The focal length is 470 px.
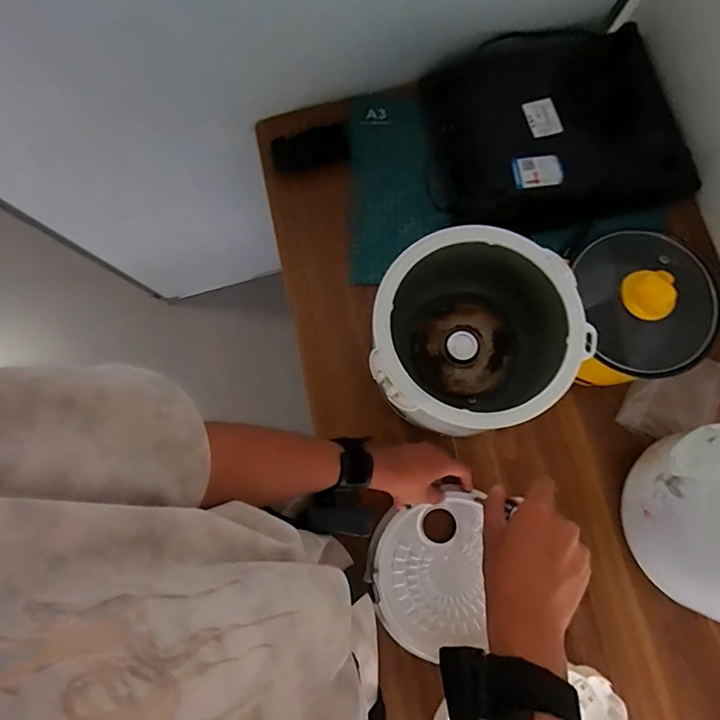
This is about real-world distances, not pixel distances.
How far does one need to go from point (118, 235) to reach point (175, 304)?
34.1 cm

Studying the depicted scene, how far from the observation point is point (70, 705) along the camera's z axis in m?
0.167

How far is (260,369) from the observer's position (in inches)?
65.10

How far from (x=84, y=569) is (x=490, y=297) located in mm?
484

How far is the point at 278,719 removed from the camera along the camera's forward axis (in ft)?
0.835

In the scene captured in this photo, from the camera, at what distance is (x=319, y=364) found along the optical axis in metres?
0.655

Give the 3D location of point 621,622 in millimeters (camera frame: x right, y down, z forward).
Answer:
(327, 329, 594)

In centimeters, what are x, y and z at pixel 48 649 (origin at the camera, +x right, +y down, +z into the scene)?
(-11.6, 10.8, 17.7)

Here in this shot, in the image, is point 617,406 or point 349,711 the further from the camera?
point 617,406

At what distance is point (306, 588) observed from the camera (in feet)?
0.899

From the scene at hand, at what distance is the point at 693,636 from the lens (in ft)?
1.895

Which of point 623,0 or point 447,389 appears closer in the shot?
point 447,389

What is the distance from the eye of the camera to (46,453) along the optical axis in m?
0.251

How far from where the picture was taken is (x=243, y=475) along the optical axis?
40.4 centimetres

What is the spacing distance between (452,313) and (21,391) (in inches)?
17.16

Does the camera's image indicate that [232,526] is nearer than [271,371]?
Yes

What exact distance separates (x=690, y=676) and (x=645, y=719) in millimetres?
76

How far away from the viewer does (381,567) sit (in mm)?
572

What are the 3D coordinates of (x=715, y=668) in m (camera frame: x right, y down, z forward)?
(0.426, 0.369, 0.567)

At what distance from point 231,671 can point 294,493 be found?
22.1 cm

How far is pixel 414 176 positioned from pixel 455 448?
0.385 metres

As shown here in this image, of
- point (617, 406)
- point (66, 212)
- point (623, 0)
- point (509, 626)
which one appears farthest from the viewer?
point (66, 212)

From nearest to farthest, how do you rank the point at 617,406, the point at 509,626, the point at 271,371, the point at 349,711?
the point at 349,711 < the point at 509,626 < the point at 617,406 < the point at 271,371
